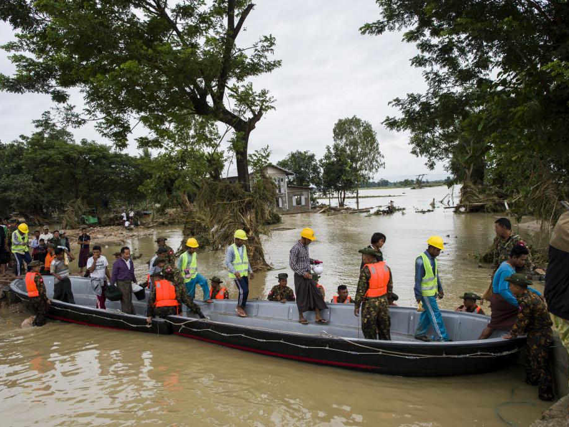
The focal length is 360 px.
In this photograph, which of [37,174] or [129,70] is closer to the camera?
[129,70]

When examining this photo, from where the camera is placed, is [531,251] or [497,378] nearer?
[497,378]

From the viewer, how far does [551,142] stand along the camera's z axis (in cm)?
860

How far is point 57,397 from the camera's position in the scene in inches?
215

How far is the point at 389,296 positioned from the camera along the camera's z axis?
6215 millimetres

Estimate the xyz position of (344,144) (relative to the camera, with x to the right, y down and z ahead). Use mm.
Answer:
(8915, -10295, 54706)

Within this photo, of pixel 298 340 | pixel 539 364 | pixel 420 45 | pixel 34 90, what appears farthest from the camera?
pixel 420 45

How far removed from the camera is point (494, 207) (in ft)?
100

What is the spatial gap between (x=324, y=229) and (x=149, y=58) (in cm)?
1881

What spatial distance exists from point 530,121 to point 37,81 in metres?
16.2

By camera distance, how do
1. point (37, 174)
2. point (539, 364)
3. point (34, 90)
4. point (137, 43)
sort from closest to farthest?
point (539, 364) < point (137, 43) < point (34, 90) < point (37, 174)

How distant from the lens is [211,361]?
6477 mm

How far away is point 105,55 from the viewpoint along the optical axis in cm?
1211

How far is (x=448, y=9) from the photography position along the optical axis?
38.7 ft

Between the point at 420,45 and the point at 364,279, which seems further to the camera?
the point at 420,45

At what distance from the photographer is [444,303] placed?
946cm

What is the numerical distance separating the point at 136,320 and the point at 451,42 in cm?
1538

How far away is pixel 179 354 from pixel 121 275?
7.54ft

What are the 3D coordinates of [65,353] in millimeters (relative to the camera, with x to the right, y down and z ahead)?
(-4347, 2785, 7078)

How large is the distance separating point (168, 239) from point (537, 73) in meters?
22.3

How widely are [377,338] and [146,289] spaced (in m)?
6.26

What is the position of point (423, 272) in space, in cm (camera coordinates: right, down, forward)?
(211, 89, 556)

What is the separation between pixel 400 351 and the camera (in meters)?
5.17
